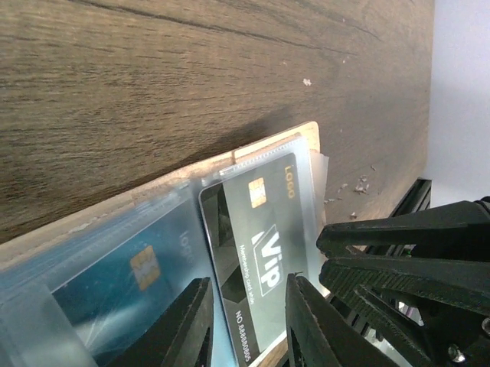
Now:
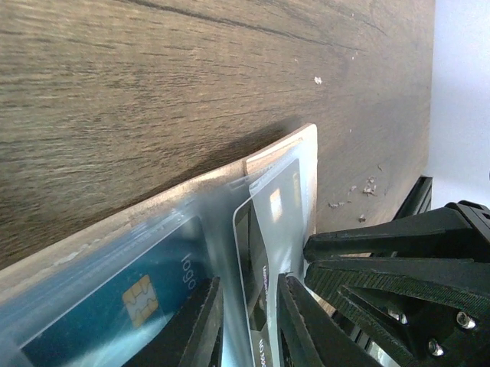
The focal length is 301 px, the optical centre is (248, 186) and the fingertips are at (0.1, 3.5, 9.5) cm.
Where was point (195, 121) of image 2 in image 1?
[186, 117]
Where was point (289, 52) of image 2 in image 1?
[278, 55]
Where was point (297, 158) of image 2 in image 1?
[291, 153]
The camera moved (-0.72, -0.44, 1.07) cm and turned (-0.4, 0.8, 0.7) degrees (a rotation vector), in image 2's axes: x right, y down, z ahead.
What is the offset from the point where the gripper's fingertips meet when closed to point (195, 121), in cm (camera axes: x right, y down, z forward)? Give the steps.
Same point in image 1: (186, 117)
Lens distortion: small, but there's too little parallax to triangulate reliably
Estimated depth ~ 9.6 cm
Right of the camera = (x - centre x) * depth / focal length = (195 - 248) * 9.6 / 301 = -1.7 cm
Down from the camera = (y - centre y) * depth / focal length = (121 - 186) * 9.6 / 301 = -2.1 cm
From the fingertips = (right, down, depth) - fingertips = (-1.7, -2.1, 9.6) - (0.1, 3.5, 9.5) = (-1.8, -5.6, 0.1) cm
Between the fingers? no
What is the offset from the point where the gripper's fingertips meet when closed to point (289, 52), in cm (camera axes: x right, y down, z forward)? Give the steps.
Same point in image 1: (278, 55)
Lens distortion: small
Corrected for the turn = (278, 55) rotated by (0.4, -0.8, -0.7) degrees = (272, 52)
Disparity in x = 272 - 289 = -17 px
Pixels from centre = 272 - 248 = 24 px
Depth = (focal length * move right - pixels from centre * move ahead) / disparity = (301 * (-0.72) - 24 * 1.07) / (-17) = (-216.72 - 25.68) / (-17) = -242.4 / (-17) = 14.3 cm
Right of the camera = (x - centre x) * depth / focal length = (289 - 248) * 14.3 / 301 = 1.9 cm
Down from the camera = (y - centre y) * depth / focal length = (52 - 186) * 14.3 / 301 = -6.4 cm
From the fingertips = (right, down, depth) - fingertips = (1.9, -6.4, 14.3) - (0.1, 3.5, 9.5) = (1.8, -9.9, 4.8) cm
Between the fingers? no
